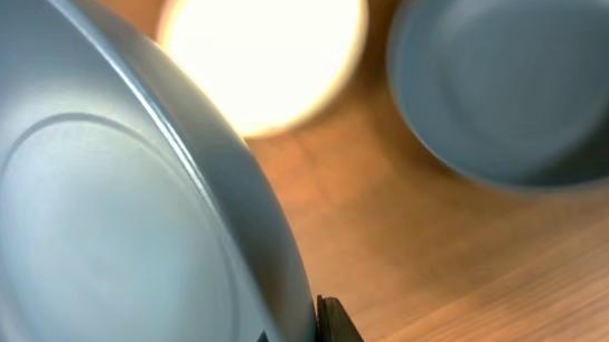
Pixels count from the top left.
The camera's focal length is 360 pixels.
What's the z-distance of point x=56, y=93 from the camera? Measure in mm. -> 114mm
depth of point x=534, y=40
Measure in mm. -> 294mm
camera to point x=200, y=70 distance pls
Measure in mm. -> 401mm
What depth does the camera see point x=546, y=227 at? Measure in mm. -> 269mm
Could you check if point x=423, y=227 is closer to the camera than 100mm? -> No
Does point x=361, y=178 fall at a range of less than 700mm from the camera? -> Yes
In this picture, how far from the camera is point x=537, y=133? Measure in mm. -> 282mm
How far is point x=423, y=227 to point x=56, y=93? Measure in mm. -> 268mm
